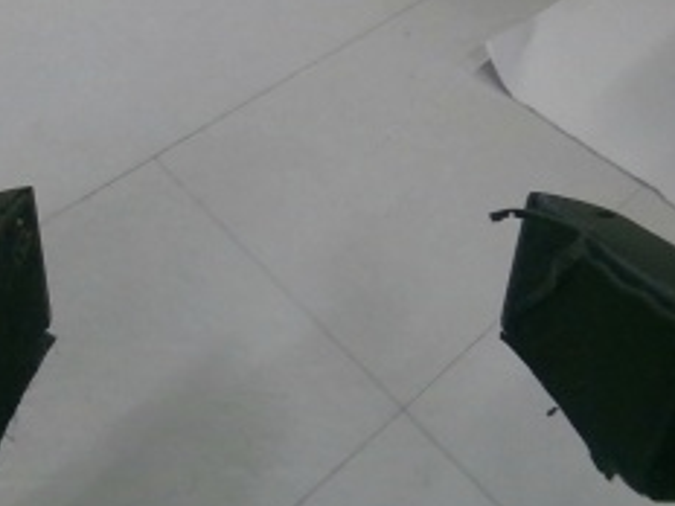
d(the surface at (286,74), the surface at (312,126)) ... 2.2 cm.
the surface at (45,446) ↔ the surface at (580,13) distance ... 21.4 cm.
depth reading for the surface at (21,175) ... 15.8 cm.
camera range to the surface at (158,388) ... 13.3 cm.
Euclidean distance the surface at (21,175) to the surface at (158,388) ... 7.1 cm.
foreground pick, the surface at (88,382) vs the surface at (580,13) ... The surface at (88,382).
